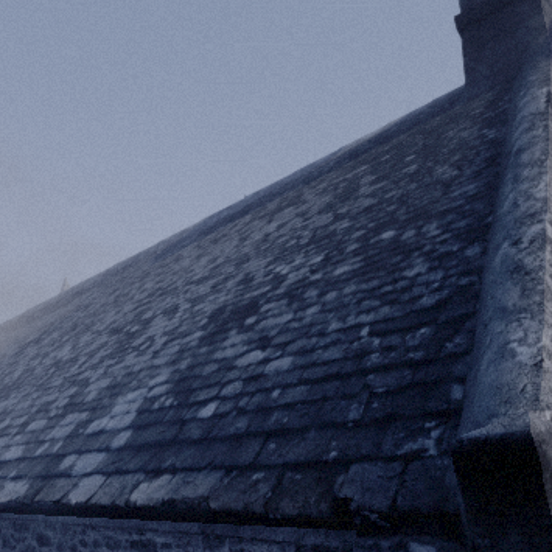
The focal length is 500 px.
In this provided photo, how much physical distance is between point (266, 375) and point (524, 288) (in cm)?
251

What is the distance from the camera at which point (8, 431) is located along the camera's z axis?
829 centimetres

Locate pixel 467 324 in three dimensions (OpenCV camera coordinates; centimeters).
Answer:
(144, 37, 363)

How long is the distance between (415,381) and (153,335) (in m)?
5.50

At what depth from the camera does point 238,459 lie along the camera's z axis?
12.6 ft

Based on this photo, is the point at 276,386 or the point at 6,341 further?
the point at 6,341

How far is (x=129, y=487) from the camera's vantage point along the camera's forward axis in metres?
4.44

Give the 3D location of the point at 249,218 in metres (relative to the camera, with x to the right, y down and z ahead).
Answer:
(-0.53, -1.15, 11.18)

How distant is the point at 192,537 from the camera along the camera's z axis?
3908 millimetres

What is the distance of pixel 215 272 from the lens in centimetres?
895

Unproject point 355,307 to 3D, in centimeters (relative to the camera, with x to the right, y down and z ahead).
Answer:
(79, 33, 489)

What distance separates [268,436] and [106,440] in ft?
8.77

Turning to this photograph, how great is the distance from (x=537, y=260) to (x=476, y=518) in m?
1.97

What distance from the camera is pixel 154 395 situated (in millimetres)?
5968

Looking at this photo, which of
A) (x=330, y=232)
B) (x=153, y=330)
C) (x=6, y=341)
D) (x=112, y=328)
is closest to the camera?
(x=330, y=232)

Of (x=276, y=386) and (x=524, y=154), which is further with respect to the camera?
(x=524, y=154)

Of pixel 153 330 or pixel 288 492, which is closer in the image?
pixel 288 492

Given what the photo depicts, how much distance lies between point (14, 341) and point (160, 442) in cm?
1467

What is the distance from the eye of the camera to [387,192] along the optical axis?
7195mm

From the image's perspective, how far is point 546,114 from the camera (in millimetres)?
5665

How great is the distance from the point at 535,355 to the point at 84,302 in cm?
1462

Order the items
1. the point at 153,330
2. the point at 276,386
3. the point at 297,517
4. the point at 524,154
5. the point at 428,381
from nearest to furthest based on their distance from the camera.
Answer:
the point at 297,517 → the point at 428,381 → the point at 276,386 → the point at 524,154 → the point at 153,330

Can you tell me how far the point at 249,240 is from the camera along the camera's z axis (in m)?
9.44
